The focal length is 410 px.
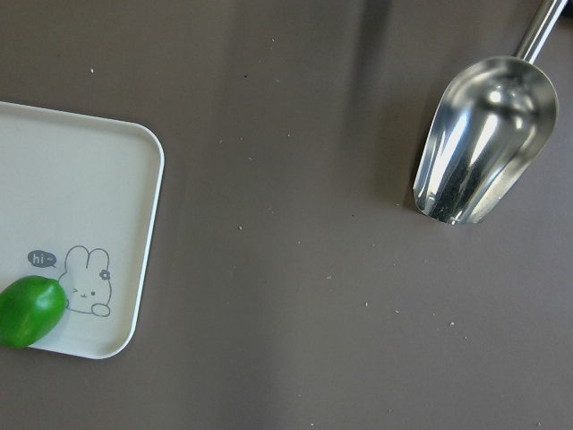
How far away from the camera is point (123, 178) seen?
0.395 m

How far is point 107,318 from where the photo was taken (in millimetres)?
392

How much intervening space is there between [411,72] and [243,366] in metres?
0.320

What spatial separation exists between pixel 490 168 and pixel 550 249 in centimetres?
10.0

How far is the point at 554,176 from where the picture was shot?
384 mm

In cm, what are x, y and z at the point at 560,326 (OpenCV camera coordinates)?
(25.2, 10.4, 38.0)

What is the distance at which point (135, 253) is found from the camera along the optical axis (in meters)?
0.393

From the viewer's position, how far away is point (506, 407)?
0.379 metres

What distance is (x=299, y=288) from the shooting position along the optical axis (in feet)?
1.276

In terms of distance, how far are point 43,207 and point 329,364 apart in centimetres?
31.1

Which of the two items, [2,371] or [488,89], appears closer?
[488,89]

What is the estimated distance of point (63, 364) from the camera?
1.292 ft

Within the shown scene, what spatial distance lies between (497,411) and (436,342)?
0.084 meters

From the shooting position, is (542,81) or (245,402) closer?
(542,81)

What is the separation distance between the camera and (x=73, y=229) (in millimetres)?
396

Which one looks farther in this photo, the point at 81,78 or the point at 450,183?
the point at 81,78

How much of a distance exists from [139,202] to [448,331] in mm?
314

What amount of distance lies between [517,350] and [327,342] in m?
0.175

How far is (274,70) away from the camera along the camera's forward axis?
1.299 feet

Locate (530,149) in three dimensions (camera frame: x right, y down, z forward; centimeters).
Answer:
(20.8, -5.5, 35.4)

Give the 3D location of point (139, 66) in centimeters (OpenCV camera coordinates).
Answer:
(-14.4, -14.2, 40.0)
